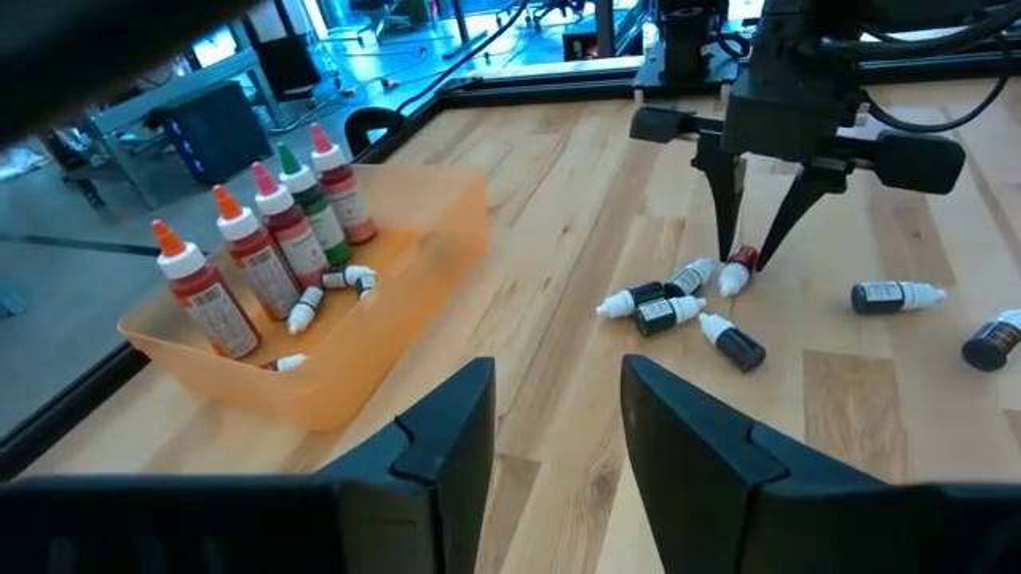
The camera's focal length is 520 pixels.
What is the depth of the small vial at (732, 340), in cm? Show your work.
Physical span ≈ 4.8 cm
Edges: (702, 313), (759, 365)
Span in the image = √((759 - 702)² + (365 - 313)²) = 77 px
Distance = focal length × physical span / span in the image = 520 × 4.8 / 77 = 32.4 cm
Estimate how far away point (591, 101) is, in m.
0.715
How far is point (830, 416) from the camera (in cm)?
27.7
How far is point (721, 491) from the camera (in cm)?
6.4
